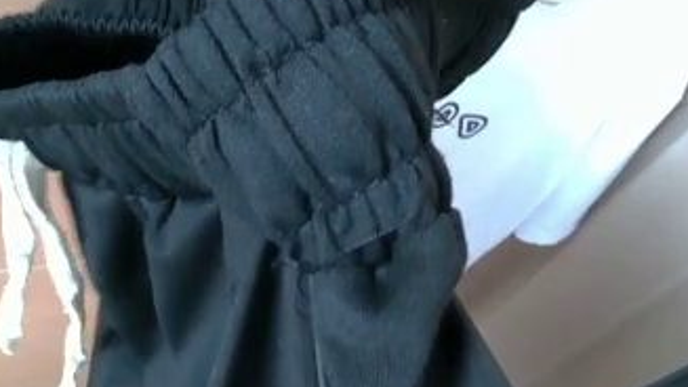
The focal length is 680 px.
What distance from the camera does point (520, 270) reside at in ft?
3.465

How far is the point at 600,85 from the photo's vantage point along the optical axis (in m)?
0.779

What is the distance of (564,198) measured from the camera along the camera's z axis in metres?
0.849

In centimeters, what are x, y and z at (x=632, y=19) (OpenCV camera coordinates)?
(30.0, -18.0, 75.0)

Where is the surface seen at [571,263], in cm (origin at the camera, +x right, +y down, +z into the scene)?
(31.5, 10.0, 96.9)

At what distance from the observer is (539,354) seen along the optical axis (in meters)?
1.047

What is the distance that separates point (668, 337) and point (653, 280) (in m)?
0.072

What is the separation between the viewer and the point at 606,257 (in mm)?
914

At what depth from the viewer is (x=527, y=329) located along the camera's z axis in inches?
41.76

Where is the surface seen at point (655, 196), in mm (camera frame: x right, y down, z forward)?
(369, 6, 840)

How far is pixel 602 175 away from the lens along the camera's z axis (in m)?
0.819

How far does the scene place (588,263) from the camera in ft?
3.090

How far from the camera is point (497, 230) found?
88.8 cm

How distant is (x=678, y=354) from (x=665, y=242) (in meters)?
0.139
